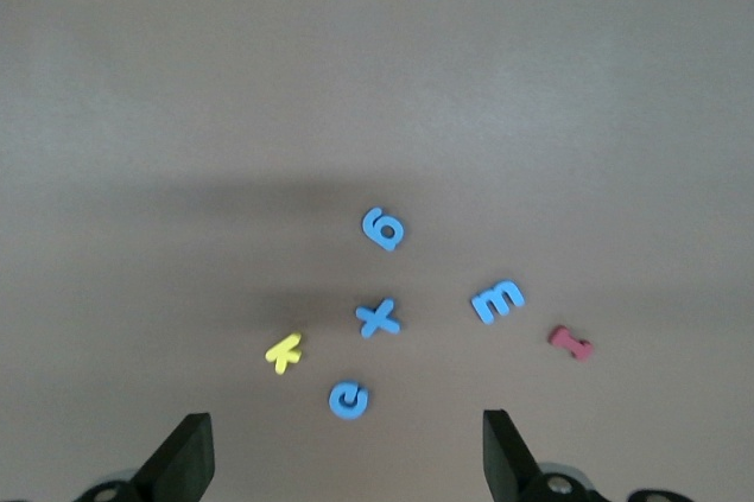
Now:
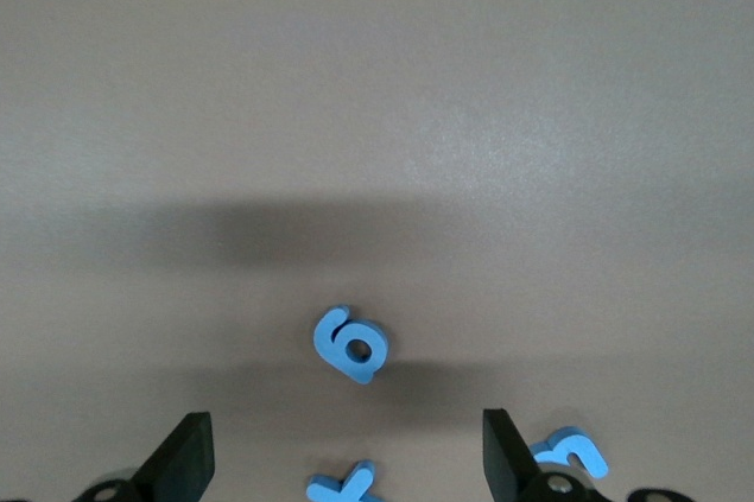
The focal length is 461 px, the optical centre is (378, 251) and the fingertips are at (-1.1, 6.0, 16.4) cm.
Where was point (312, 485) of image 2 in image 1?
[359, 308]
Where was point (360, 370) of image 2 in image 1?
[387, 243]
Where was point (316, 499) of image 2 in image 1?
[361, 316]
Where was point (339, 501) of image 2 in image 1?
[373, 318]
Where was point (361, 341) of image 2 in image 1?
[389, 226]
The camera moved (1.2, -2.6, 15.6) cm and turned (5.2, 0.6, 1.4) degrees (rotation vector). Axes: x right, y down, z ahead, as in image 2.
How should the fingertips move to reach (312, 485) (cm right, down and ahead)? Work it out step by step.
In image 1: (359, 308)
Lens distortion: small
Without the rotation = (359, 308) rotated by (-5.2, -0.6, -1.4) degrees = (356, 352)
Parallax in y = 352 - 485 = -133 px
Pixels from centre = 352 - 251 = 101 px
Depth = (focal length * move down - pixels from centre * move ahead) / parallax = (461 * (-2.6) - 101 * 15.6) / (-133) = (-1198.6 - 1575.6) / (-133) = -2774.2 / (-133) = 20.9 cm
Right of the camera ~ -3.0 cm
Down from the camera ~ 10.8 cm
Offset = (right, down, depth) - fingertips = (-3.0, 10.8, 20.9) - (-1.1, 6.0, 16.4) = (-1.9, 4.8, 4.5) cm
Between the fingers? no
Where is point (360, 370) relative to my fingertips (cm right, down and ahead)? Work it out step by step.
In image 1: (387, 243)
Lens distortion: small
Without the rotation = (387, 243) rotated by (-5.2, -0.6, -1.4) degrees = (382, 285)
Parallax in y = 285 - 370 = -85 px
Pixels from centre = 285 - 251 = 34 px
Depth = (focal length * move down - pixels from centre * move ahead) / parallax = (461 * (-2.6) - 34 * 15.6) / (-85) = (-1198.6 - 530.4) / (-85) = -1729 / (-85) = 20.3 cm
Right of the camera = (x - centre x) * depth / focal length = (360 - 378) * 20.3 / 461 = -0.8 cm
Down from the camera = (y - centre y) * depth / focal length = (370 - 251) * 20.3 / 461 = 5.2 cm
Offset = (right, down, depth) - fingertips = (-0.8, 5.2, 20.3) - (-1.1, 6.0, 16.4) = (0.3, -0.8, 3.9) cm
Between the fingers? no
